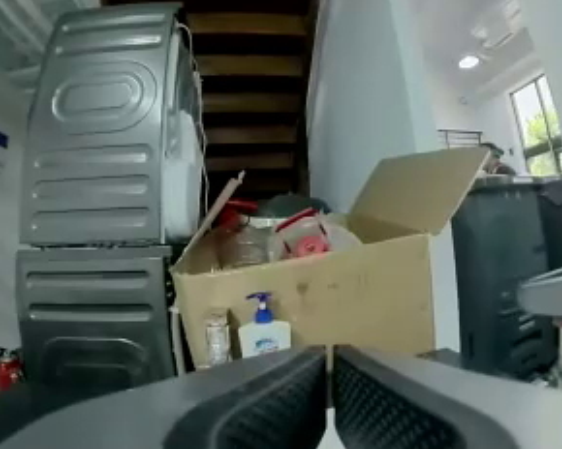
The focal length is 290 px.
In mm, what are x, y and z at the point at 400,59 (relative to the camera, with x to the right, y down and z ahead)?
(419, -598, 891)

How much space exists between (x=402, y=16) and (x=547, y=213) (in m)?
1.099

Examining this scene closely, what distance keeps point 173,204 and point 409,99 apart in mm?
846

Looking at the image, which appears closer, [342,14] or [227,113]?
[342,14]

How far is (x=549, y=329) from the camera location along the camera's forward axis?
0.933 meters

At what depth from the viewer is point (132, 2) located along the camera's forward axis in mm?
1407

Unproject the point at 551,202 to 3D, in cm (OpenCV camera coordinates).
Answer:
(126.4, -8.0, 102.8)

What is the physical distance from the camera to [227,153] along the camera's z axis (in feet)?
8.309

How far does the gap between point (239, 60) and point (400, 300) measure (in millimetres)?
1864

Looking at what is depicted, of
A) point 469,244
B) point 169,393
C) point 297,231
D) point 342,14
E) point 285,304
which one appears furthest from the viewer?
point 342,14

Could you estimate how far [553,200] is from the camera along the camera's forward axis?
103.3cm

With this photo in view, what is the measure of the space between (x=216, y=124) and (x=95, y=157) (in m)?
1.589

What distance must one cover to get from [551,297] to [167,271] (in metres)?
0.849

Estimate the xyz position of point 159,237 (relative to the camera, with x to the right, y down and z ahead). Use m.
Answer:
(-0.346, 0.039, 0.820)

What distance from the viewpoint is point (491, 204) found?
97.4cm

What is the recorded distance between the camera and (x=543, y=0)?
33.01 inches

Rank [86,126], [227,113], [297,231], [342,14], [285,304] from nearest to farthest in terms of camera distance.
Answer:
1. [285,304]
2. [297,231]
3. [86,126]
4. [342,14]
5. [227,113]

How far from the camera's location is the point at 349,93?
56.85 inches

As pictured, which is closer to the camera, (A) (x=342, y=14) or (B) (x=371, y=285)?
(B) (x=371, y=285)

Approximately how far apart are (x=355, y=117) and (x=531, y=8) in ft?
3.753

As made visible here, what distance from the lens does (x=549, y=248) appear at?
0.990 meters

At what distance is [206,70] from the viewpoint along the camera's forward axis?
5.884 feet
